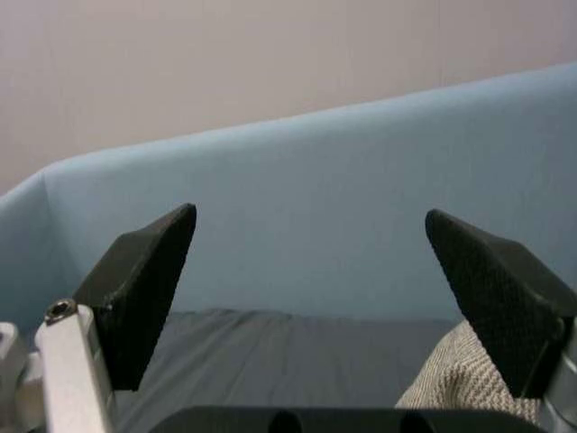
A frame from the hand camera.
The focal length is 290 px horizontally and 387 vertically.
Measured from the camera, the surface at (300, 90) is 30.0 in away.
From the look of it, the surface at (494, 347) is 3.5 in from the camera.
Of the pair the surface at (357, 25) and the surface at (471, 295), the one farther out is the surface at (357, 25).
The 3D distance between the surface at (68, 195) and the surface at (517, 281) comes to 33.6 in.
